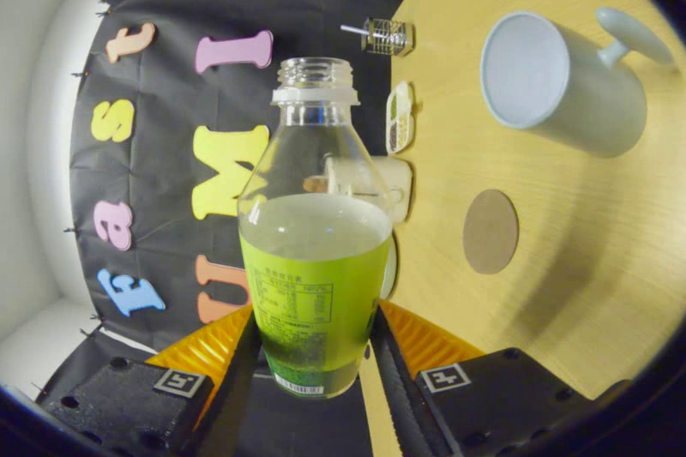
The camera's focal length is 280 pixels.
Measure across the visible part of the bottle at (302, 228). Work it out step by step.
Physical size ≈ 5.7 cm
Edge pixels: (239, 228), (391, 228)
Size in the image = 391 − 239 = 152 px
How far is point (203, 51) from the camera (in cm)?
79.8
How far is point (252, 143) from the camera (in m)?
0.853
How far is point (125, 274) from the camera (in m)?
0.945
